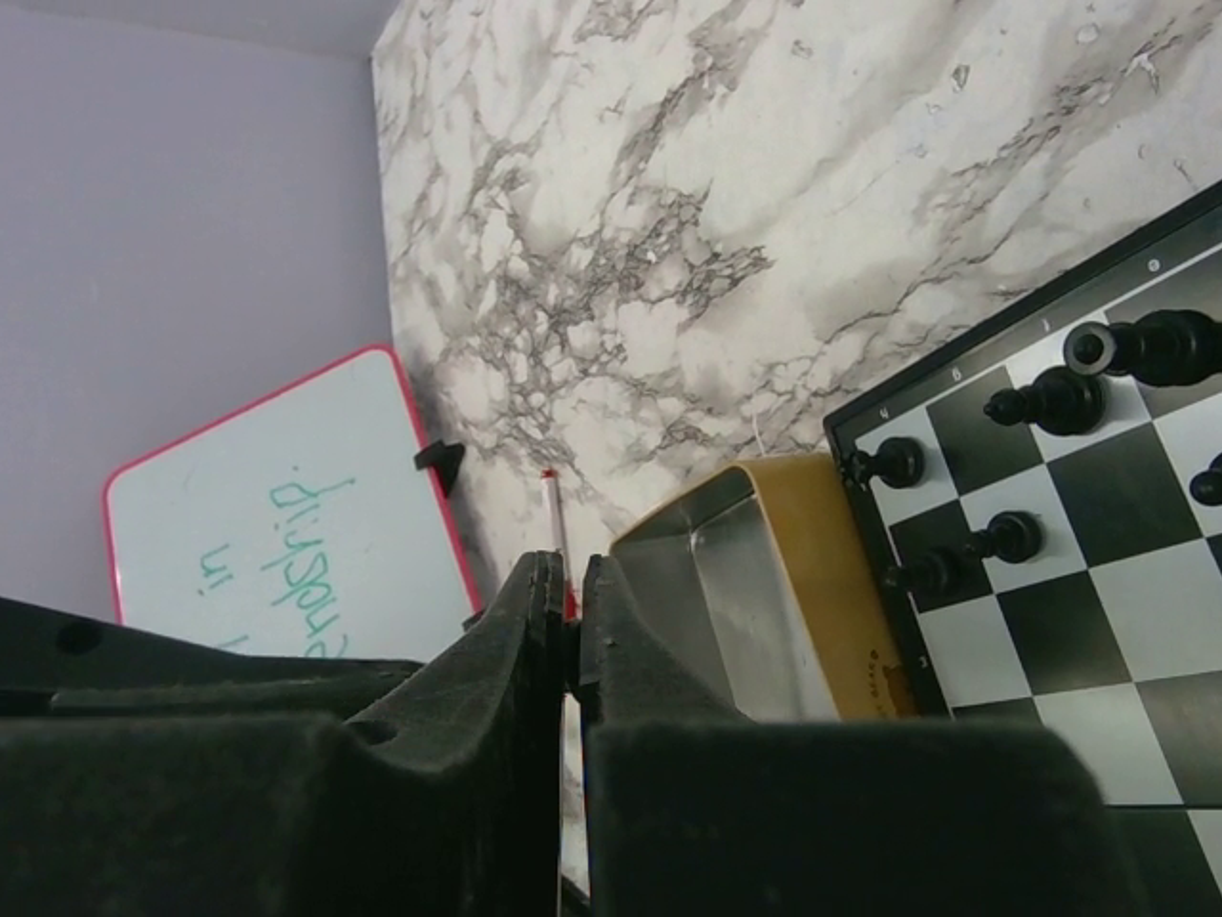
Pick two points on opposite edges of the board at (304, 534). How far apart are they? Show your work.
Real span: about 29.4 cm
Opposite edges: (114, 598), (440, 490)
Span in pixels = sqrt((440 - 114)^2 + (598 - 490)^2) = 343 px
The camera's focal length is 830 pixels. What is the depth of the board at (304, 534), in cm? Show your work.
Distance from the camera = focal length * real span / span in pixels = 830 * 29.4 / 343 = 71.1 cm
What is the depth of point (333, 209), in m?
0.853
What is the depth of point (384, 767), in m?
0.039
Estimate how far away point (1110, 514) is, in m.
0.223
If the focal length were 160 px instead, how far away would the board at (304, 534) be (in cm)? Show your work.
Distance from the camera = focal length * real span / span in pixels = 160 * 29.4 / 343 = 13.7 cm
